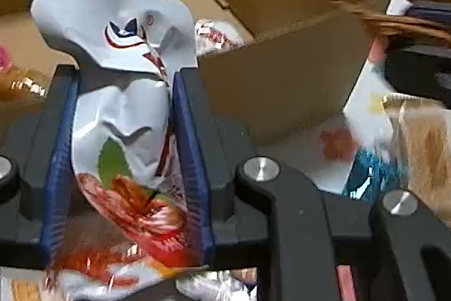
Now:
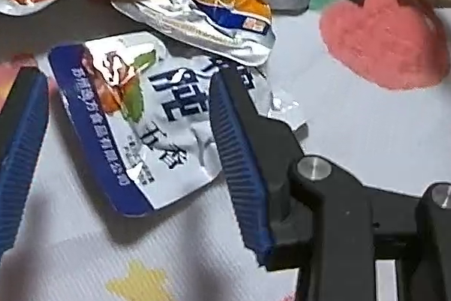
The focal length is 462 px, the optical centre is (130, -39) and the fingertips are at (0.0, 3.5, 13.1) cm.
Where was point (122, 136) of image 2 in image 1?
out of view
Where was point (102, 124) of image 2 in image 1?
out of view
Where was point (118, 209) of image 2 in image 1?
out of view
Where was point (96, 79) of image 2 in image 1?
out of view
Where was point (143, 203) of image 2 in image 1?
out of view
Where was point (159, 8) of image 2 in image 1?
[208, 284]
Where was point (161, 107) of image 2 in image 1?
out of view
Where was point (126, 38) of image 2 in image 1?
out of view
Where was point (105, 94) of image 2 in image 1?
out of view
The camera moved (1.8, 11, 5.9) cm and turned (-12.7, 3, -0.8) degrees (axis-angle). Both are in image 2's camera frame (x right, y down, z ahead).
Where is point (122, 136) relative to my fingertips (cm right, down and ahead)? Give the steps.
Same point in image 1: out of view, so can't triangulate
Depth ≈ 14.3 cm
Right of the camera ≈ -0.2 cm
Down from the camera ≈ 5.7 cm
From the fingertips = (right, down, depth) - fingertips = (-0.2, 5.7, 14.3) - (0.0, 3.5, 13.1) = (-0.2, 2.2, 1.2) cm
Would the fingertips close on that exact spot? no
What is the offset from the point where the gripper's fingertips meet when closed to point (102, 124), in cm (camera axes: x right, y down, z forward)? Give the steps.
Same point in image 1: out of view, so can't triangulate
Depth ≈ 14.4 cm
Right of the camera ≈ -0.9 cm
Down from the camera ≈ 5.3 cm
From the fingertips = (right, down, depth) - fingertips = (-0.9, 5.3, 14.4) - (0.0, 3.5, 13.1) = (-0.9, 1.8, 1.3) cm
Would the fingertips close on that exact spot? no
